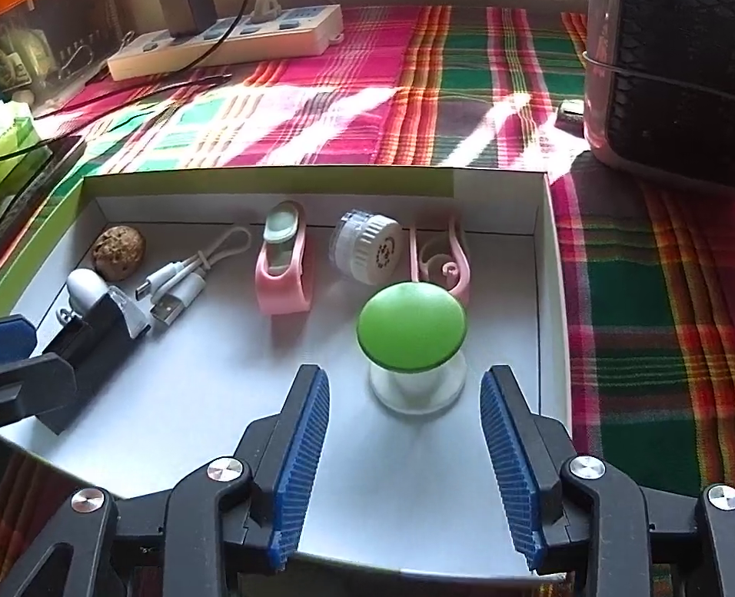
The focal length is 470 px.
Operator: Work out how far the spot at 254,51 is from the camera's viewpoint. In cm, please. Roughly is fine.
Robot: 37 cm.
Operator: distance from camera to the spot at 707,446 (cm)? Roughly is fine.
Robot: 13 cm.
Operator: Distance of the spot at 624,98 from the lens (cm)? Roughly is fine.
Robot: 18 cm.
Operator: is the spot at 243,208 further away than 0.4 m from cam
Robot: No.
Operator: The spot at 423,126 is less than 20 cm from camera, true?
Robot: No.
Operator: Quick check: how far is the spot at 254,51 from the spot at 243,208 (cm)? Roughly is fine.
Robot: 23 cm.
